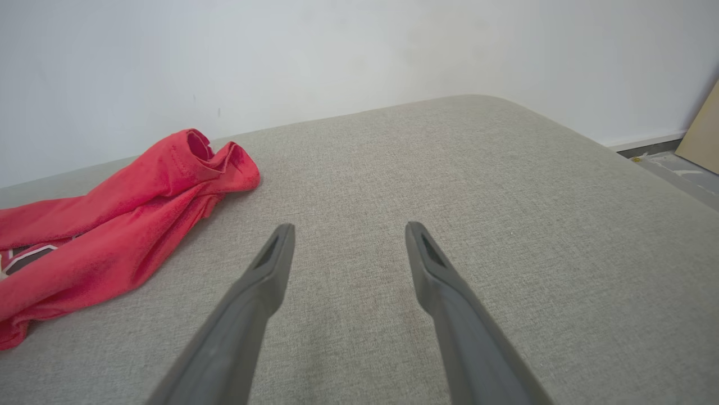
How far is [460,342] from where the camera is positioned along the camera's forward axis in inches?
2.60

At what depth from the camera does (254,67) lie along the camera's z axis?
0.500m

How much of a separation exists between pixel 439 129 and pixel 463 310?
0.980ft

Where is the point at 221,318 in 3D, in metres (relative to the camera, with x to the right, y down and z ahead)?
(-0.035, 0.024, 0.068)

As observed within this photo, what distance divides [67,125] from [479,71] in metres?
0.826

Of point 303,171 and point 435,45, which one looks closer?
point 303,171

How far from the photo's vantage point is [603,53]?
1.925 feet

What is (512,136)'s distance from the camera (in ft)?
0.994

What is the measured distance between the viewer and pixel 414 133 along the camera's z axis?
1.069 feet

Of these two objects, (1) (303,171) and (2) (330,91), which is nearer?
(1) (303,171)

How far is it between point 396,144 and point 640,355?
0.834 ft

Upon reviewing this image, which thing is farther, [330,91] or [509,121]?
[330,91]

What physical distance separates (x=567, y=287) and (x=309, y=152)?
0.263 metres

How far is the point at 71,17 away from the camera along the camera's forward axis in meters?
0.404

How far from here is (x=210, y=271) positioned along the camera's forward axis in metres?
0.189

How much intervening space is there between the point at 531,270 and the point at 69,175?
0.548 metres

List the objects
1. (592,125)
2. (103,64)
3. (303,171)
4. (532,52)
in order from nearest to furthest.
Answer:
(303,171)
(103,64)
(532,52)
(592,125)

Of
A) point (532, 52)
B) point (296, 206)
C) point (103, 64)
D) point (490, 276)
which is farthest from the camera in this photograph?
point (532, 52)

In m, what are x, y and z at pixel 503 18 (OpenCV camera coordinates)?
(0.280, -0.400, 0.519)

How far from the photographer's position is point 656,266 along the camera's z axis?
16.7 centimetres

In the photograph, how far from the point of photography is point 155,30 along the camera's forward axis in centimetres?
44.0

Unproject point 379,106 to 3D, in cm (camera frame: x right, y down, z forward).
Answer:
(4.1, -24.9, 57.8)

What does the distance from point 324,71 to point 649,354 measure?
576mm
